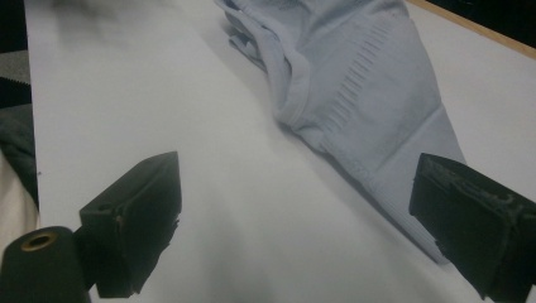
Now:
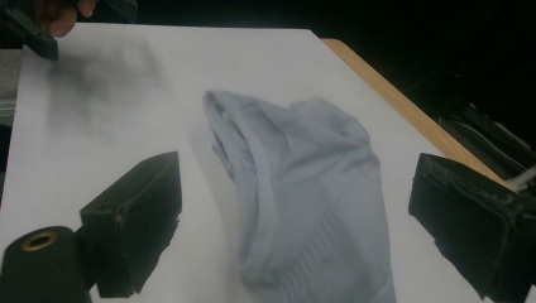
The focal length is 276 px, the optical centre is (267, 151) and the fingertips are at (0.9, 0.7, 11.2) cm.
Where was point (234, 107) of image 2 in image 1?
[244, 0]
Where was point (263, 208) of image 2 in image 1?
[294, 63]
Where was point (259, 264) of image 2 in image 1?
[301, 103]
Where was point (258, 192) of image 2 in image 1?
[285, 55]
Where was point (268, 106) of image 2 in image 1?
out of view
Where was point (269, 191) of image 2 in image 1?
[296, 53]
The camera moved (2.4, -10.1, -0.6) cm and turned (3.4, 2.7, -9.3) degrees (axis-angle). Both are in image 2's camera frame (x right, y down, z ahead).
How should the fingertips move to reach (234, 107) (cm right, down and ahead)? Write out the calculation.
In image 1: (244, 0)
Lens distortion: small
Corrected for the turn = (244, 0) rotated by (-3.4, -2.7, 9.3) degrees = (255, 17)
Disparity in y = 17 - 107 = -90 px
Pixels from centre = 17 - 151 = -134 px
Depth = (focal length * move down - pixels from centre * move ahead) / disparity = (276 * (-10.1) - (-134) * (-0.6)) / (-90) = (-2787.6 - 80.4) / (-90) = -2868 / (-90) = 31.9 cm
Right of the camera = (x - centre x) * depth / focal length = (234 - 267) * 31.9 / 276 = -3.8 cm
Down from the camera = (y - centre y) * depth / focal length = (107 - 151) * 31.9 / 276 = -5.1 cm
From the fingertips = (right, down, depth) - fingertips = (-3.8, -5.1, 31.9) - (0.9, 0.7, 11.2) = (-4.7, -5.8, 20.7) cm
Between the fingers? no
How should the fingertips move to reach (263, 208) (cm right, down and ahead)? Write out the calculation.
In image 1: (294, 63)
Lens distortion: small
Corrected for the turn = (294, 63) rotated by (-3.4, -2.7, 9.3) degrees = (293, 85)
Disparity in y = 85 - 208 = -123 px
Pixels from centre = 85 - 151 = -66 px
Depth = (focal length * move down - pixels from centre * move ahead) / disparity = (276 * (-10.1) - (-66) * (-0.6)) / (-123) = (-2787.6 - 39.6) / (-123) = -2827.2 / (-123) = 23.0 cm
Right of the camera = (x - centre x) * depth / focal length = (263 - 267) * 23.0 / 276 = -0.3 cm
Down from the camera = (y - centre y) * depth / focal length = (208 - 151) * 23.0 / 276 = 4.8 cm
From the fingertips = (right, down, depth) - fingertips = (-0.3, 4.8, 23.0) - (0.9, 0.7, 11.2) = (-1.2, 4.1, 11.8) cm
Between the fingers? no
